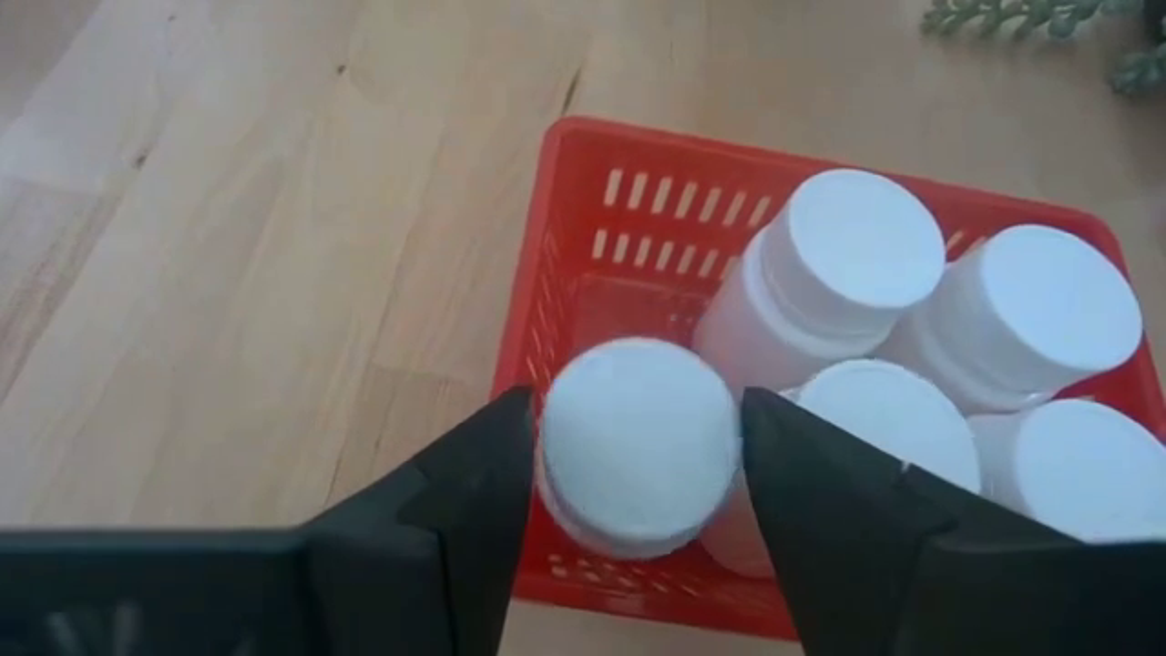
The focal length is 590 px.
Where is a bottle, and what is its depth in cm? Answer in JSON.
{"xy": [840, 265], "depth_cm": 12.9}
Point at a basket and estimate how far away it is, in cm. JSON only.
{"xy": [653, 203], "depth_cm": 16.9}
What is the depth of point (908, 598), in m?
0.061
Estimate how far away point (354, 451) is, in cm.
16.9
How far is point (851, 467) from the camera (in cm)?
7.4
